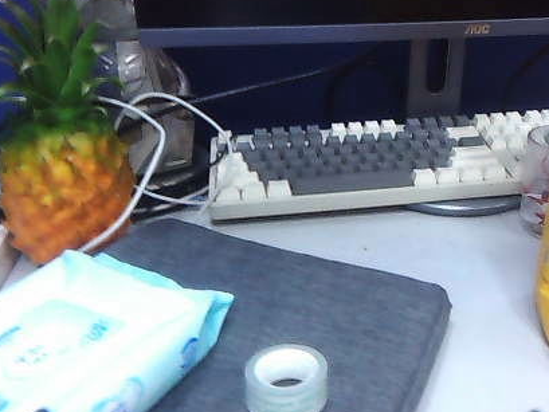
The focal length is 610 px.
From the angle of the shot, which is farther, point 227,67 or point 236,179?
point 227,67

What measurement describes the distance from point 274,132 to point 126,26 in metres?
0.185

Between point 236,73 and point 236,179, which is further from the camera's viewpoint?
point 236,73

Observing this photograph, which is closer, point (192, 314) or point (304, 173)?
point (192, 314)

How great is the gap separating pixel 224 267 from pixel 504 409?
0.223 m

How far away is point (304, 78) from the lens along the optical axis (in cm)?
69.8

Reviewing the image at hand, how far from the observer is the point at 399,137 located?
0.644m

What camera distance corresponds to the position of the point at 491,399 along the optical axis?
1.208ft

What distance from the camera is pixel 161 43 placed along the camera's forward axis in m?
0.539

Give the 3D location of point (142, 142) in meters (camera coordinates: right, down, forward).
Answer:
(-0.121, -0.059, 0.583)

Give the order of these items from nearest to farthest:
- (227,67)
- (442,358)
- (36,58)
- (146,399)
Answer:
1. (146,399)
2. (442,358)
3. (36,58)
4. (227,67)

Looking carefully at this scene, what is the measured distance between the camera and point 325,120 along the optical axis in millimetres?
736

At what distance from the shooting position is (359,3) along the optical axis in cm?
54.0

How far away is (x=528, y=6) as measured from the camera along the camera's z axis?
1.803 feet

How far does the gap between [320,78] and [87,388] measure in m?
0.487

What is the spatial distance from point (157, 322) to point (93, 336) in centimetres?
3.4

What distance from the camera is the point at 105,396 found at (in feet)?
1.014

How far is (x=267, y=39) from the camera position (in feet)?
1.795

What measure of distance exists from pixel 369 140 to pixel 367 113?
0.341 feet

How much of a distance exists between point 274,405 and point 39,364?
0.119m

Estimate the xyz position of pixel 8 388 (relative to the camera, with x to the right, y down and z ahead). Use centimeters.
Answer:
(-12.3, 8.5, 30.8)

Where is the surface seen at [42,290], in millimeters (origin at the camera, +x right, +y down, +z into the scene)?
(-136, 49, 383)

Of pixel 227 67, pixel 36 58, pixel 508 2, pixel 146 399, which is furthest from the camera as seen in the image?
pixel 227 67
